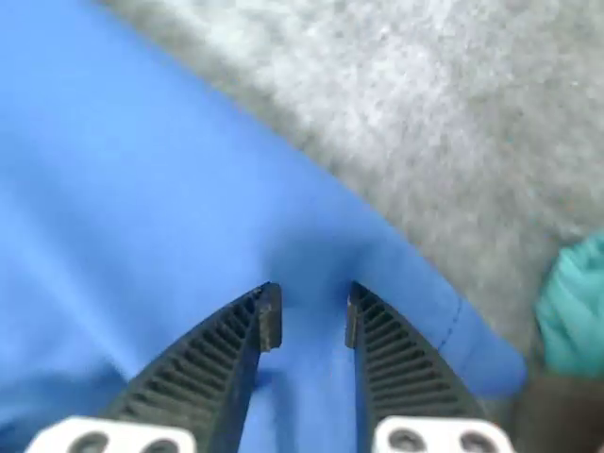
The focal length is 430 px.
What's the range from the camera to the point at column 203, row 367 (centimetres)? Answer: 9.4 centimetres
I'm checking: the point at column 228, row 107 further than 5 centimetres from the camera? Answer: yes
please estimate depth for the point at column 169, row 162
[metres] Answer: 0.120 metres
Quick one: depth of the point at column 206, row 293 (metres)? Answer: 0.129 metres
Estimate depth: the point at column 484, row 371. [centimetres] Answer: 13.2 centimetres
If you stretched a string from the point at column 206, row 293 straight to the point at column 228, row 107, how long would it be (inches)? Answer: 2.2 inches
